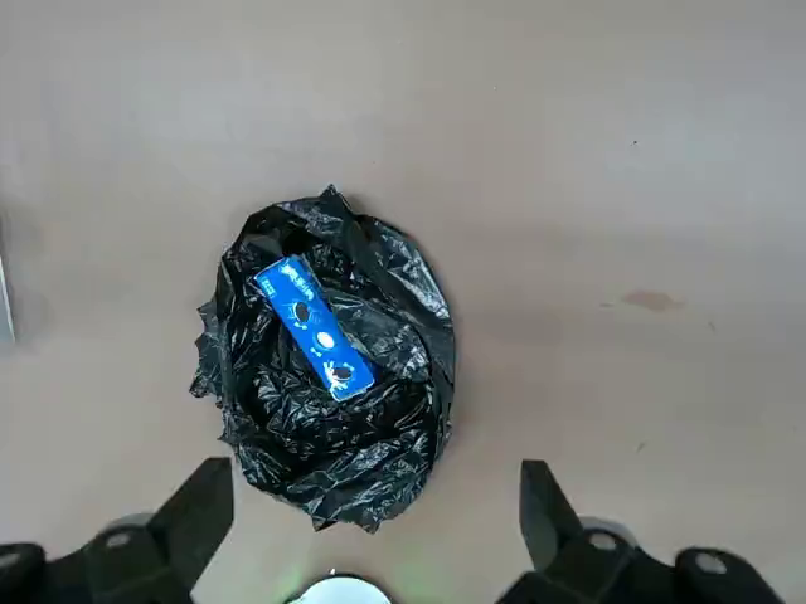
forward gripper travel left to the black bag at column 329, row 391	16.0 in
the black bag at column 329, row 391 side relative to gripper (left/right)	left
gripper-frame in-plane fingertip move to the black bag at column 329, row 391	left 3.5 in; down 3.9 in
